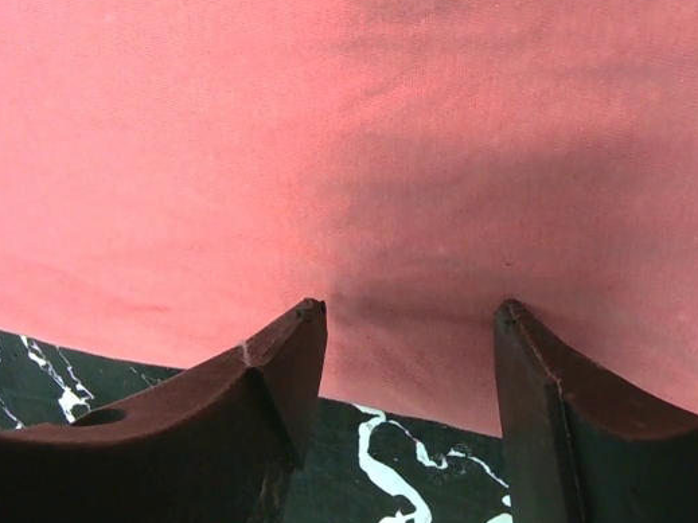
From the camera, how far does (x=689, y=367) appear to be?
0.134 metres

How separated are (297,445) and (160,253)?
9.1 cm

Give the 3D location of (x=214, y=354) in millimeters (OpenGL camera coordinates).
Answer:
(-43, -30, -201)

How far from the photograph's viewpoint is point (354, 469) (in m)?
0.205

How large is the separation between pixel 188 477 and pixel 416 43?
0.096m

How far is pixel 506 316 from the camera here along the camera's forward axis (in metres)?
0.126

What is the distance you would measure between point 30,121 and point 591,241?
16.2 centimetres

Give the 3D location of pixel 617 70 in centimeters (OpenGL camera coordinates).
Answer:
(5.4, 3.8, -10.9)

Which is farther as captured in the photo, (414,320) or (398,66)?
(414,320)

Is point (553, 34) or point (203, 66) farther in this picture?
point (203, 66)

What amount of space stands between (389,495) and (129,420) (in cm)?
14.7

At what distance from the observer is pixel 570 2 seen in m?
0.107

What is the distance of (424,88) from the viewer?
0.128 metres

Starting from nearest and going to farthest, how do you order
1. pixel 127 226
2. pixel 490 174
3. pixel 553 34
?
1. pixel 553 34
2. pixel 490 174
3. pixel 127 226

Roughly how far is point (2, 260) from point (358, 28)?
6.37 inches

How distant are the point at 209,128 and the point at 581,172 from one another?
95mm

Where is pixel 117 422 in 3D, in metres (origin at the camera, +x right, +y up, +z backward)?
(-0.028, -0.020, -0.076)

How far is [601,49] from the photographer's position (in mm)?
109

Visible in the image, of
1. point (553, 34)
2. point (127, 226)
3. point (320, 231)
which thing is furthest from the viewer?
point (127, 226)

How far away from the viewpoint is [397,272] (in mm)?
156

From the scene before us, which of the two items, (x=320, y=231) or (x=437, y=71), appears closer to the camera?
(x=437, y=71)

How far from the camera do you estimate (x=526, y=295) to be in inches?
5.64

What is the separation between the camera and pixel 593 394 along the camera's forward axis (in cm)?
8.0
